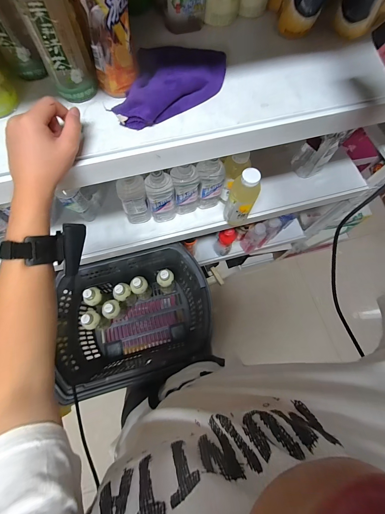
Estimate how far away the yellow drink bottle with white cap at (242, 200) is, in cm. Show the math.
Endpoints: (255, 168), (229, 225)
Actual size ≈ 15.4 cm
Size in the image = √((255 − 229)² + (225 − 168)²) = 63 px
Focal length ≈ 250 px
Depth = focal length × actual size ÷ size in the image = 250 × 15.4 ÷ 63 = 61.1 cm
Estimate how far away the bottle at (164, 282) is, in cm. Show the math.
Endpoints: (165, 268), (165, 293)
Actual size ≈ 9.9 cm
Size in the image = 293 − 268 = 25 px
Depth = focal length × actual size ÷ size in the image = 250 × 9.9 ÷ 25 = 99.0 cm
